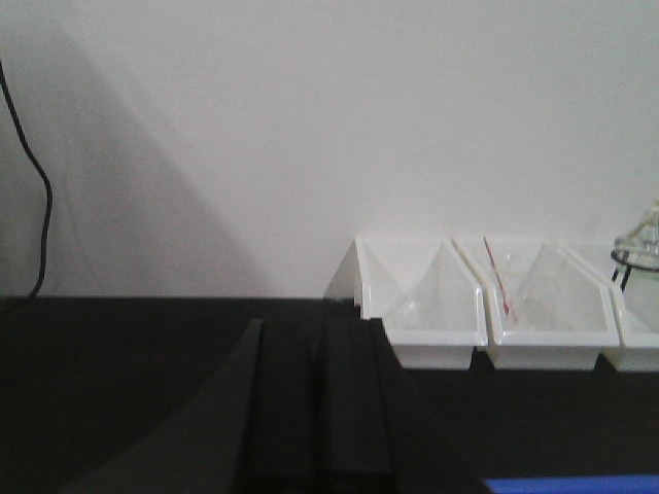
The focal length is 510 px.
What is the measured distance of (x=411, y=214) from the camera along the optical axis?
2.724 ft

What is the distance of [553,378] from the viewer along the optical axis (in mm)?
662

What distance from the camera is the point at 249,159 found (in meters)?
0.790

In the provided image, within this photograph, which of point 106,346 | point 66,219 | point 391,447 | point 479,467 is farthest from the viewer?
point 66,219

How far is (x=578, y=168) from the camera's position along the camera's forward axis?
2.661ft

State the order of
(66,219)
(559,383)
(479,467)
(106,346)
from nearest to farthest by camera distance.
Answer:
1. (479,467)
2. (559,383)
3. (106,346)
4. (66,219)

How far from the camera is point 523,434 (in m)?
0.572

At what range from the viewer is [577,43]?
0.750 metres

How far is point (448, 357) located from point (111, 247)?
551mm

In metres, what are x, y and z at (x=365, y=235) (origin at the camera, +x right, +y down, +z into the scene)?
(0.079, 0.016, 0.840)

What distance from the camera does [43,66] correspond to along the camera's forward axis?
2.404ft

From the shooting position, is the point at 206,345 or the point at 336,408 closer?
the point at 336,408

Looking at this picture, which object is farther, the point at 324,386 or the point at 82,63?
the point at 82,63

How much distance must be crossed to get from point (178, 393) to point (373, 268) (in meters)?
0.355

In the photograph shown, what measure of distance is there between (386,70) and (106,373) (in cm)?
57.5

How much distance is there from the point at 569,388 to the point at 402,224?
333mm

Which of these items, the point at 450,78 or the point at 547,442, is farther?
the point at 450,78

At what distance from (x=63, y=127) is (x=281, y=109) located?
325mm

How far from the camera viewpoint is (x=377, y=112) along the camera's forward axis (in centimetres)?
77.5

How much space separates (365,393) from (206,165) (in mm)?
737

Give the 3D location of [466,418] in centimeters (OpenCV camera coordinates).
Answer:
(17.5, 22.5, 59.7)

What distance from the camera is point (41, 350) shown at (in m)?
0.724

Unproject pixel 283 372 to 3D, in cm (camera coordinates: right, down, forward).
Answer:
(-0.6, 2.7, 9.5)
